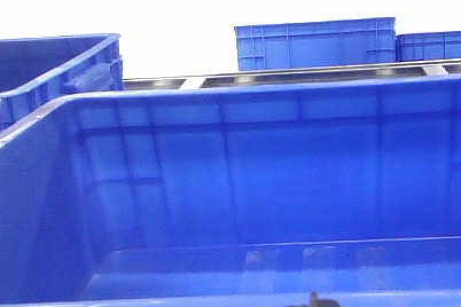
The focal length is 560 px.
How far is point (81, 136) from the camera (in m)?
0.508
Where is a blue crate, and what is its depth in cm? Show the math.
Position in the image: (337, 41)
Endpoints: (237, 49), (394, 39)
Size in pixels = sqrt((394 - 237)^2 + (49 - 39)^2) = 157 px
Physical size: about 41.5 cm
Distance from the camera = focal length * physical size / size in pixels = 560 * 41.5 / 157 = 148.0 cm
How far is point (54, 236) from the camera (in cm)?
46.0
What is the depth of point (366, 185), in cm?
52.3
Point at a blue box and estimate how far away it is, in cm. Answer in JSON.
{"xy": [444, 45], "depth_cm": 179.1}
